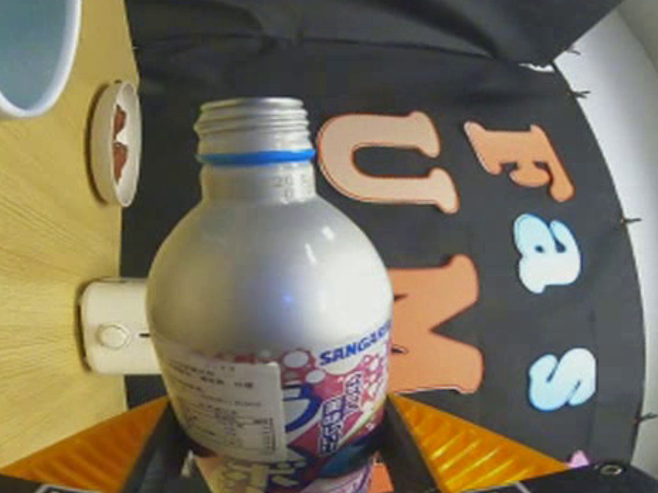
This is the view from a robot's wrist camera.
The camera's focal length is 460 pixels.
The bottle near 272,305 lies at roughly 9.8 cm from the camera.
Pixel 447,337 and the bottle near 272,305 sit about 88.9 cm from each other.
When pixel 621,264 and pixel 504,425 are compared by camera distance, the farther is pixel 621,264.
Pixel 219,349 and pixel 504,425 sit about 99.1 cm from each other.
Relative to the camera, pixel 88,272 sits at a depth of 52.1 cm.
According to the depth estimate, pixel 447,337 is 92.4 cm from the camera.
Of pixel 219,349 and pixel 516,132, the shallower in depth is pixel 219,349.
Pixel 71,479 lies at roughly 8.3 cm from the camera.
